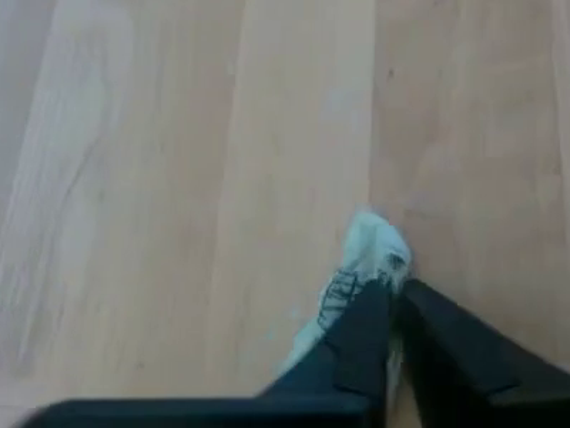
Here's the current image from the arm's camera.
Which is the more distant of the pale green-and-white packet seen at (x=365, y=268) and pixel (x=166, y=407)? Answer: pale green-and-white packet seen at (x=365, y=268)
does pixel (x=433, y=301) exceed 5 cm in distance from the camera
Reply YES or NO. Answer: YES.
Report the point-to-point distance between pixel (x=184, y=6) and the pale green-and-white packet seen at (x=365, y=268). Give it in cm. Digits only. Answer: 12.4
